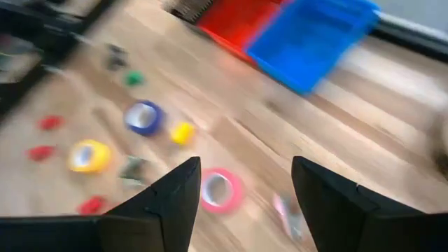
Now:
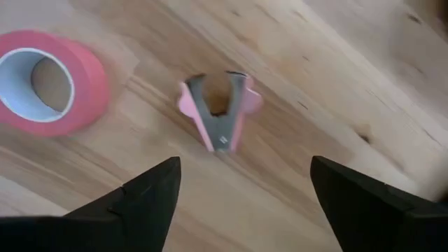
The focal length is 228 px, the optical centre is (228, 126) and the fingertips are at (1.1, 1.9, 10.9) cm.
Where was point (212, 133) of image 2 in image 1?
[290, 225]
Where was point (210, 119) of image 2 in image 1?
[290, 218]
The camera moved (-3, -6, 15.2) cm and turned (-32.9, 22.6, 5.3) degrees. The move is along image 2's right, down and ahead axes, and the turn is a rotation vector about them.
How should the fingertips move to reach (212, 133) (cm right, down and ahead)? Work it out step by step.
Match in image 1: (290, 225)
Lens distortion: small
Corrected for the turn = (290, 225) rotated by (32.9, -22.6, -5.3) degrees = (197, 84)
Shift in y = 84 - 133 = -49 px
Pixels from centre = 84 - 126 = -42 px
Depth = (focal length × move down - pixels from centre × move ahead) / shift = (228 × (-6) - (-42) × 15.2) / (-49) = (-1368 - (-638.4)) / (-49) = -729.6 / (-49) = 14.9 cm
Right of the camera = (x - centre x) × depth / focal length = (212 - 228) × 14.9 / 228 = -1.0 cm
Down from the camera = (y - centre y) × depth / focal length = (133 - 126) × 14.9 / 228 = 0.5 cm
From the fingertips = (right, down, depth) - fingertips = (-1.0, 0.5, 14.9) - (1.1, 1.9, 10.9) = (-2.1, -1.4, 4.0) cm
Between the fingers? no
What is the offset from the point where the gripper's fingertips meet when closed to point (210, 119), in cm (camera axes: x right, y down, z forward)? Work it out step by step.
Match in image 1: (290, 218)
Lens distortion: small
Corrected for the turn = (290, 218) rotated by (32.9, -22.6, -5.3) degrees = (197, 78)
Shift in y = 78 - 119 = -41 px
Pixels from centre = 78 - 126 = -48 px
Depth = (focal length × move down - pixels from centre × move ahead) / shift = (228 × (-6) - (-48) × 15.2) / (-41) = (-1368 - (-729.6)) / (-41) = -638.4 / (-41) = 15.6 cm
Right of the camera = (x - centre x) × depth / focal length = (210 - 228) × 15.6 / 228 = -1.2 cm
Down from the camera = (y - centre y) × depth / focal length = (119 - 126) × 15.6 / 228 = -0.5 cm
From the fingertips = (right, down, depth) - fingertips = (-1.2, -0.5, 15.6) - (1.1, 1.9, 10.9) = (-2.3, -2.4, 4.7) cm
Between the fingers? no
